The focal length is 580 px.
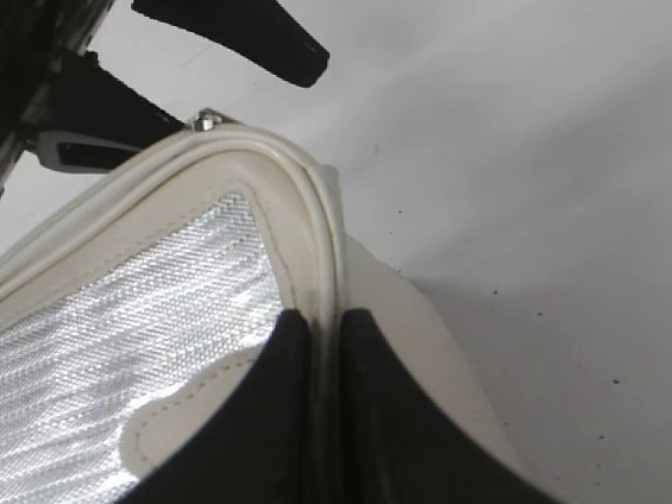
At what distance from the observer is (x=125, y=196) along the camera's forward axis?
152 millimetres

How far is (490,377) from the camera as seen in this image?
224 millimetres

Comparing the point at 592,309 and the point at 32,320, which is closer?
the point at 32,320

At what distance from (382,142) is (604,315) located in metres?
0.121

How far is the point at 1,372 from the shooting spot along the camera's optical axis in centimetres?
15.1

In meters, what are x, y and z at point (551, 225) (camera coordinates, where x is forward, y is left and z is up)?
(0.230, -0.084, 0.011)

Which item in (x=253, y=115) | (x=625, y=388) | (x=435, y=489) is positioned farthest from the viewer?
(x=253, y=115)

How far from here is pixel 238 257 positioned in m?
0.141

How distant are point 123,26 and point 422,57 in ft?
0.683

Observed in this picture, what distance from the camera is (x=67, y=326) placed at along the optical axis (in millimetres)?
148

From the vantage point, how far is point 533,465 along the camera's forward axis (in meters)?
0.210

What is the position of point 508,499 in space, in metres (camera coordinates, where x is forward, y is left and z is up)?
(0.062, -0.018, -0.026)

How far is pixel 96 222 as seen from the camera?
0.495 ft

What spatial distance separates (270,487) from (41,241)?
11.5cm

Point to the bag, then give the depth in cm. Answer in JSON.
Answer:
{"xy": [130, 320], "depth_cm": 14.5}

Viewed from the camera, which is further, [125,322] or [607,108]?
[607,108]

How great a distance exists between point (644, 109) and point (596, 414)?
117mm

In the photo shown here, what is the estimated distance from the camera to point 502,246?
9.27 inches
